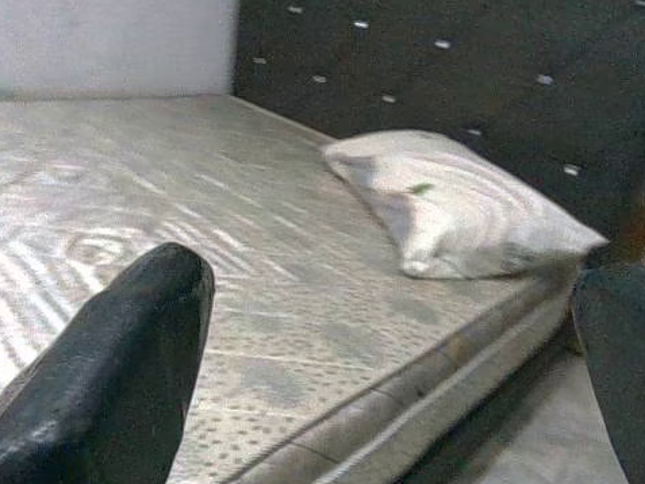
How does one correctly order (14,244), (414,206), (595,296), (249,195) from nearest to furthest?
1. (595,296)
2. (14,244)
3. (414,206)
4. (249,195)

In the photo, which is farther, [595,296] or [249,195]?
[249,195]

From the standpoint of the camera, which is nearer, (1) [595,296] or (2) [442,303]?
(1) [595,296]

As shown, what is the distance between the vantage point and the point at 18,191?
104.2 centimetres

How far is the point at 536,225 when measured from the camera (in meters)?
1.011

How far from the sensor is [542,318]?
1102mm

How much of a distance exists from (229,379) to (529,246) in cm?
61.6

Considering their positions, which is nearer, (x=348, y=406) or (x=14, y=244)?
(x=348, y=406)

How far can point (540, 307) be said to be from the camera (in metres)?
1.076

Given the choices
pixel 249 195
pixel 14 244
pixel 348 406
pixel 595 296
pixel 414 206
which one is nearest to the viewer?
pixel 595 296

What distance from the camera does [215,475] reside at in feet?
1.808

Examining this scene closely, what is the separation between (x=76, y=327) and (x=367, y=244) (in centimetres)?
102.1

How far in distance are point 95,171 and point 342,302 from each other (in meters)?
0.648

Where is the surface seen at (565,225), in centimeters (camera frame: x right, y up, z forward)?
(46.2, 3.2, 102.6)

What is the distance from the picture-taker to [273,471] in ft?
1.909

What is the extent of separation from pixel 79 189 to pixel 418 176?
2.176 feet

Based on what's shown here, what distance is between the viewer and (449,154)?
3.808ft

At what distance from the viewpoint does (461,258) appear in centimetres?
99.1

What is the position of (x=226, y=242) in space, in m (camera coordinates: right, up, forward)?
(-0.169, -0.002, 0.991)

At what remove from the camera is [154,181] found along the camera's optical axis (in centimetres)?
119.3

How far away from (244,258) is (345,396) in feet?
1.158

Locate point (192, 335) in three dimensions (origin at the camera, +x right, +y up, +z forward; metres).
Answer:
(-0.021, -0.016, 0.093)

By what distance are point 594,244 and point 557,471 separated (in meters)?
0.521
